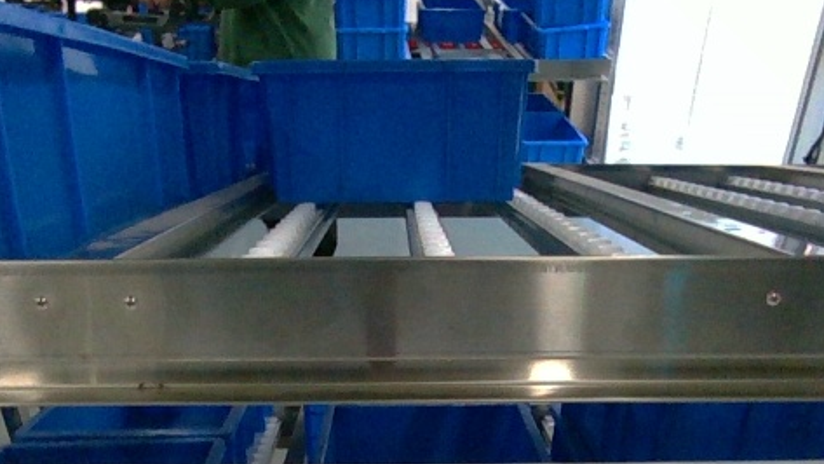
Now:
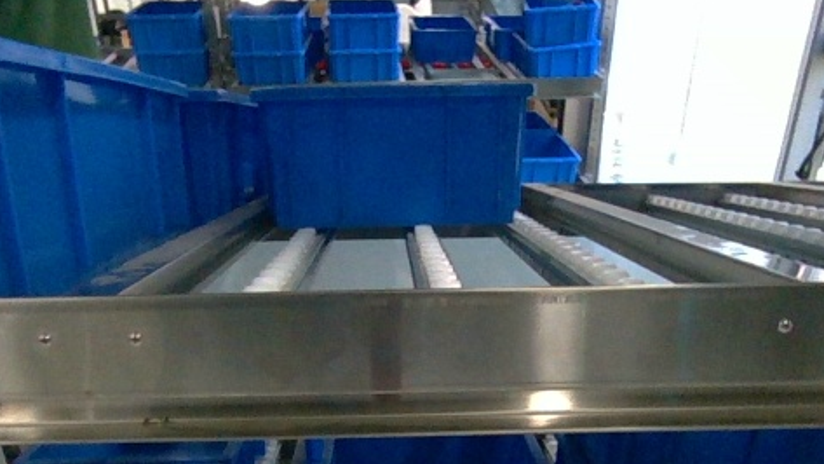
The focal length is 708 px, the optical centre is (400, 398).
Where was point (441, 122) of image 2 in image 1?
[442, 98]
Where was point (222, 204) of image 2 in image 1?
[222, 179]
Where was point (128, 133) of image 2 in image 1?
[127, 103]
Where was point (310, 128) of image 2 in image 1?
[311, 102]
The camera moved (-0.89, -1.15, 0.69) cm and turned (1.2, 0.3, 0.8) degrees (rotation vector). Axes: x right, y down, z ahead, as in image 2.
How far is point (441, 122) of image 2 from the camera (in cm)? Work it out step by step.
In image 1: (442, 98)
Lens distortion: small
With the camera's turn undone = (442, 98) rotated by (-1.2, -0.3, -0.8) degrees = (434, 115)
Disparity in x = 434 - 441 = -7 px, too small to triangulate
Depth ≈ 85.8 cm
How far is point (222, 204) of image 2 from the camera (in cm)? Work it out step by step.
In image 1: (222, 179)
Lens distortion: small
With the camera's turn undone = (222, 179) rotated by (-1.2, -0.3, -0.8) degrees = (216, 197)
Disparity in y = 197 - 204 = -7 px, too small to triangulate
Depth ≈ 89.4 cm
